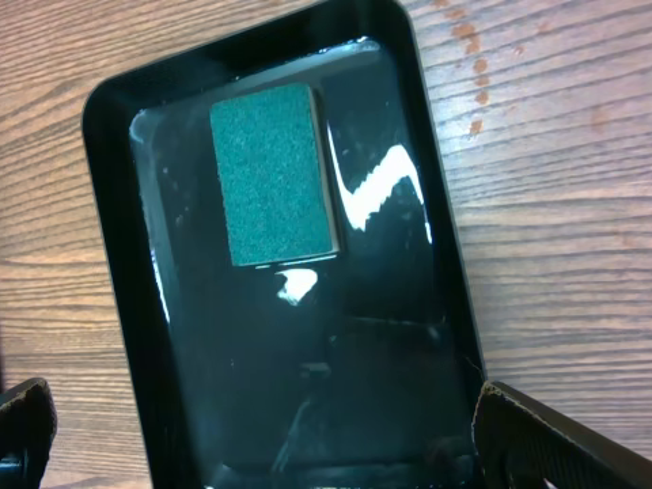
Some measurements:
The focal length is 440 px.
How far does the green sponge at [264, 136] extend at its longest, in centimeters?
8.9
